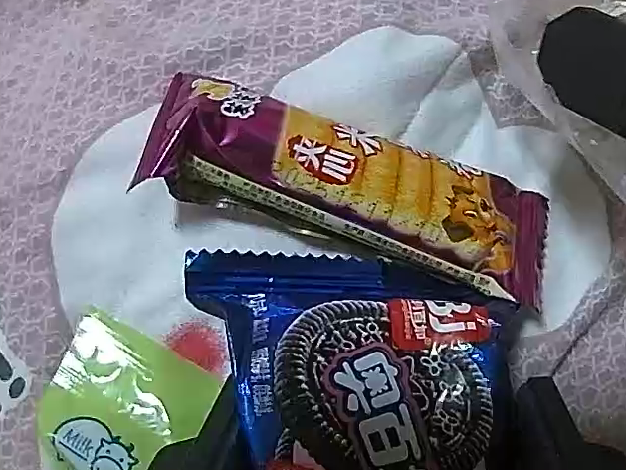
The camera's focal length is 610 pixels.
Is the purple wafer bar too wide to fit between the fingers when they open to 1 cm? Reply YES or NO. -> YES.
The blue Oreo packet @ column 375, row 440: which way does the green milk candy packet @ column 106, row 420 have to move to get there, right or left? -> Right.
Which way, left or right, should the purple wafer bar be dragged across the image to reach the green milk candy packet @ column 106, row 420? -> Left.
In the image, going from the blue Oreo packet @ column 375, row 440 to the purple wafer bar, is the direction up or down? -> Up.
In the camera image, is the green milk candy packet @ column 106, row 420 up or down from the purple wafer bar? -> Down.
